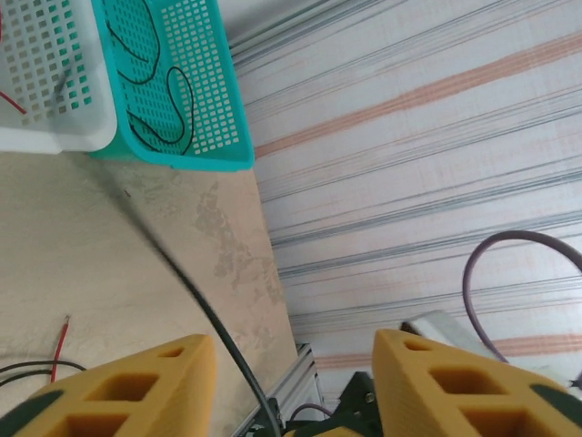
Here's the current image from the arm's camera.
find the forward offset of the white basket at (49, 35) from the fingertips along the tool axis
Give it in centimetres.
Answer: 30.1 cm.
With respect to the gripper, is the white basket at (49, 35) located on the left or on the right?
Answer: Left.
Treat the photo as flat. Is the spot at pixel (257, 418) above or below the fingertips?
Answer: Below.
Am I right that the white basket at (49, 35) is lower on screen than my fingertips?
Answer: No.
